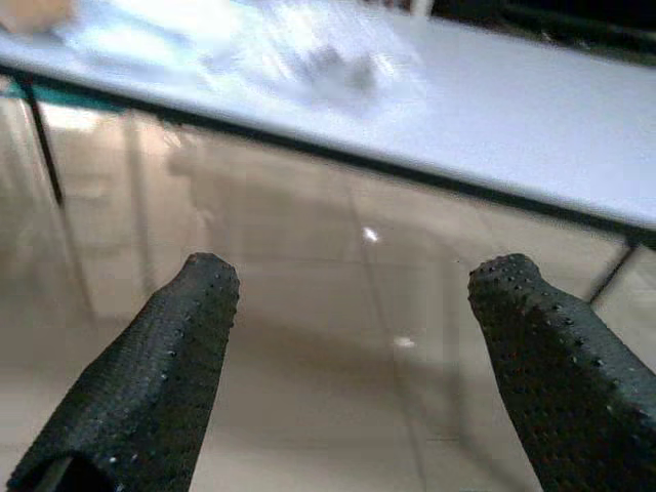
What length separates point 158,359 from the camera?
6.3 centimetres

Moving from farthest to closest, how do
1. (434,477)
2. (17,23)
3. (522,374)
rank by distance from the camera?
(434,477) → (17,23) → (522,374)

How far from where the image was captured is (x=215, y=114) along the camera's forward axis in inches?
12.59

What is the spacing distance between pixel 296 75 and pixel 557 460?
322mm

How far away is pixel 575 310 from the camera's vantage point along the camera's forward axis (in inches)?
2.82

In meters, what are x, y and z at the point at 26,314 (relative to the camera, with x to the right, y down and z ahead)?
(-0.613, 0.148, 0.838)

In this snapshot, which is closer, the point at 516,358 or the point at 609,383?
the point at 609,383

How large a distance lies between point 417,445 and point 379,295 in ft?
1.183

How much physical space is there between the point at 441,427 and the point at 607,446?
85.1 centimetres

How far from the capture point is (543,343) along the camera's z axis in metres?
0.073

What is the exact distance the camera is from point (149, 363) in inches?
2.45

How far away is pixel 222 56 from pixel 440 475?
0.776 m

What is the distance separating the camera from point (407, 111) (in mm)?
355

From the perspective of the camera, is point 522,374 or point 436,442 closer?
point 522,374

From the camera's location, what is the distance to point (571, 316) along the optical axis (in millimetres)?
70

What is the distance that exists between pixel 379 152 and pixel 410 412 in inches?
26.42

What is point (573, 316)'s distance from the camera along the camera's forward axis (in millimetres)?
70

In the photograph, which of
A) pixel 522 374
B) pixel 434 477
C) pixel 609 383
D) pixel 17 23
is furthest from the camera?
pixel 434 477

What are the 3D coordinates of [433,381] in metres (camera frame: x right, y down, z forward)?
(0.222, 0.299, 0.881)

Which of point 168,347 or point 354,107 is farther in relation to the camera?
point 354,107

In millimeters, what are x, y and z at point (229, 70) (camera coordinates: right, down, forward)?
(-78, -134, 326)

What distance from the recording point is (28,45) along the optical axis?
31.7 cm

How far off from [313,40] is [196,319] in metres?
0.338
